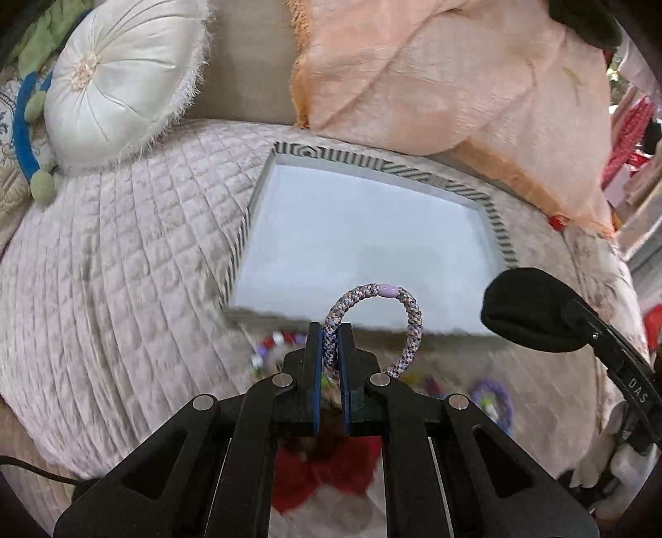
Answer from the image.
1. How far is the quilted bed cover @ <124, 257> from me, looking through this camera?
About 22.0 cm from the camera.
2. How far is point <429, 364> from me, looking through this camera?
About 22.0 cm from the camera.
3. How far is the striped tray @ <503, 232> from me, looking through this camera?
About 29.7 cm from the camera.
